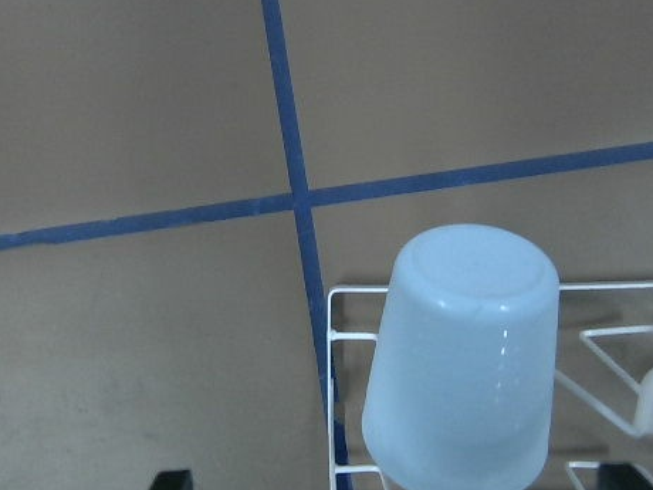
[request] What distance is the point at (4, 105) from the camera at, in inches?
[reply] 15.0 inches
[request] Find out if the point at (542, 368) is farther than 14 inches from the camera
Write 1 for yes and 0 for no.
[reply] 0
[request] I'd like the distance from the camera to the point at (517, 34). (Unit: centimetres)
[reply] 37.1 centimetres
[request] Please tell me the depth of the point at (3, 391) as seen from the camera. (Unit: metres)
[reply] 0.393 metres
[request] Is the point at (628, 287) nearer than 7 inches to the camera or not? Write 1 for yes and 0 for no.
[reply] 0
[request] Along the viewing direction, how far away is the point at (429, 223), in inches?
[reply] 15.0 inches
